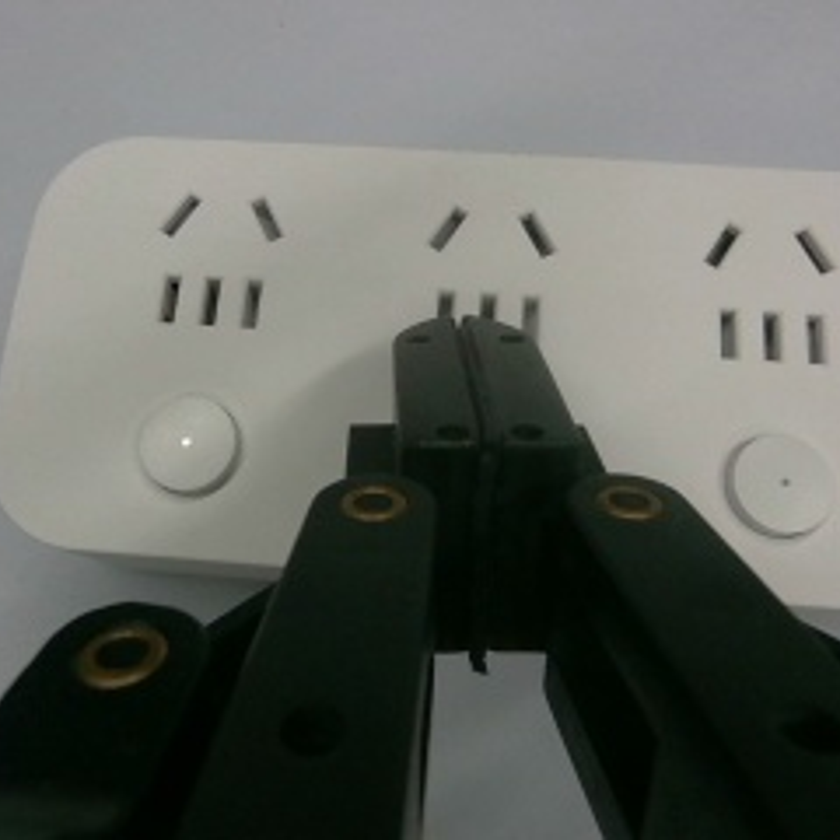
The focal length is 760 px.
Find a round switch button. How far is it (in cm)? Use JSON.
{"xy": [187, 435], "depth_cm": 11.0}
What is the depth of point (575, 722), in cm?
7.6
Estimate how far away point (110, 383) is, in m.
0.114
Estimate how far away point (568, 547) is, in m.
0.076
